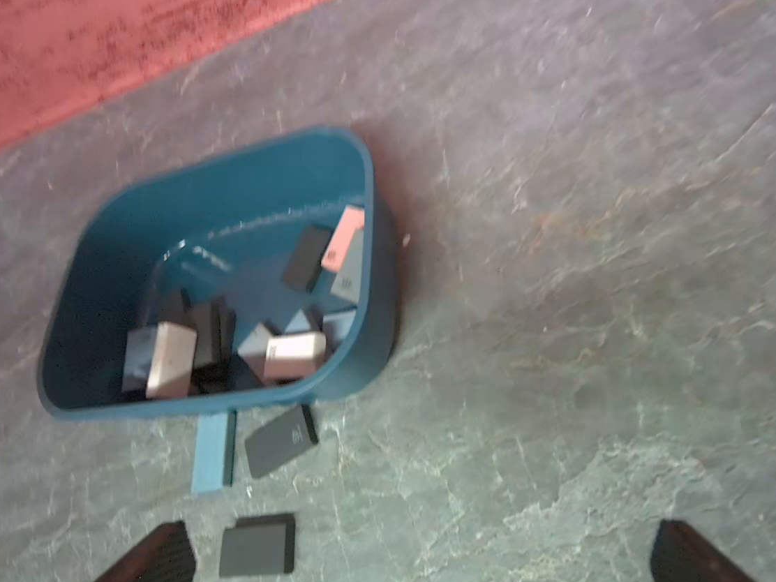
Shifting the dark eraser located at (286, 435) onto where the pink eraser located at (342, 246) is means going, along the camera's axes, 1.1 inches to the right, 4.4 inches up and 1.5 inches forward.
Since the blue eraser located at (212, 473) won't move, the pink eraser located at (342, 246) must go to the left in the image to meet it.
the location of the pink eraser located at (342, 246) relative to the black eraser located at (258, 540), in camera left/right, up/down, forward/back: 1.5 inches to the right, 6.4 inches up and 2.2 inches forward
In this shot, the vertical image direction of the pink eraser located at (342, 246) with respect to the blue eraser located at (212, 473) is up.
